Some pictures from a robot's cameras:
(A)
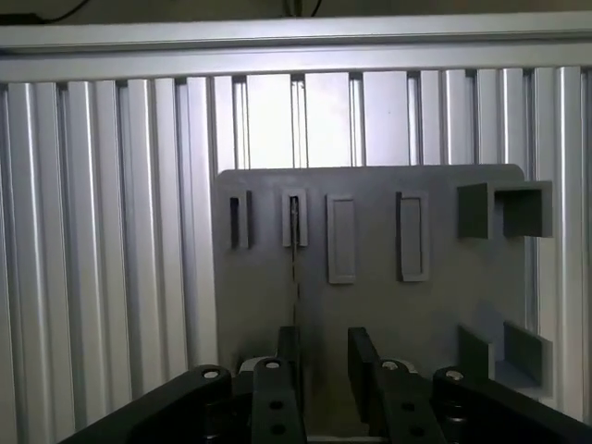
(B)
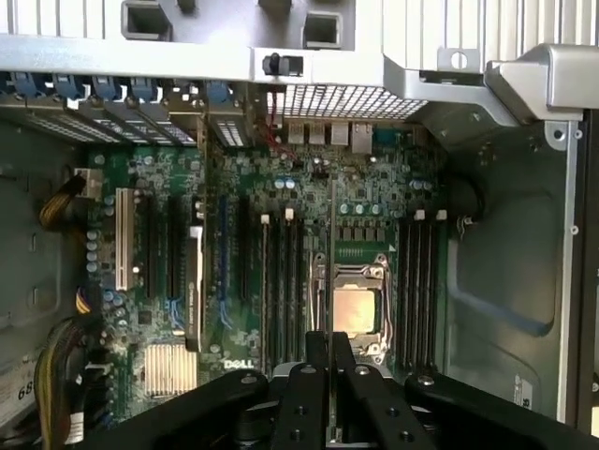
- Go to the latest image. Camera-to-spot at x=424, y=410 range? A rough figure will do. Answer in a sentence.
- The spot at x=424, y=410 has a depth from the camera of 10 cm.
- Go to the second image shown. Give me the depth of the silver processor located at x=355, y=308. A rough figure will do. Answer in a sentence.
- Looking through the camera, the silver processor located at x=355, y=308 is about 33 cm away.
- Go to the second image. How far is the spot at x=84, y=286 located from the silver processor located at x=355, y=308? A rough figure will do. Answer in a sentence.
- From the spot at x=84, y=286 to the silver processor located at x=355, y=308 it is 23 cm.
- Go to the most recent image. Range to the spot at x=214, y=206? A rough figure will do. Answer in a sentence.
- From the look of it, the spot at x=214, y=206 is 28 cm from the camera.
